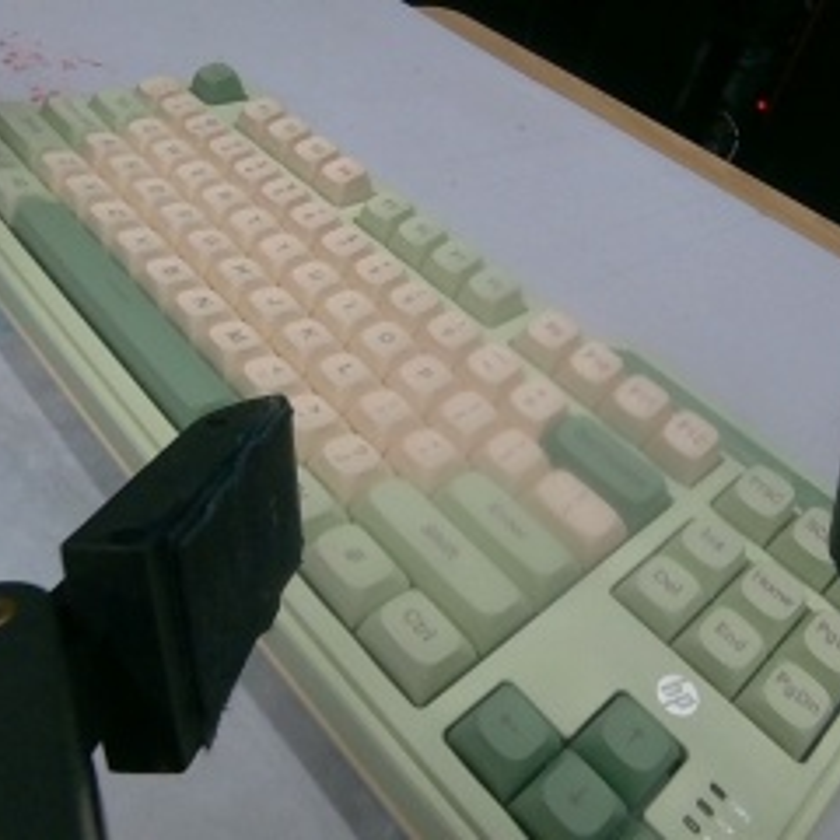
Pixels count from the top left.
Input: I'd like to know the width of the Ctrl key at (418, 645). Roughly is fine.
Output: 2 centimetres
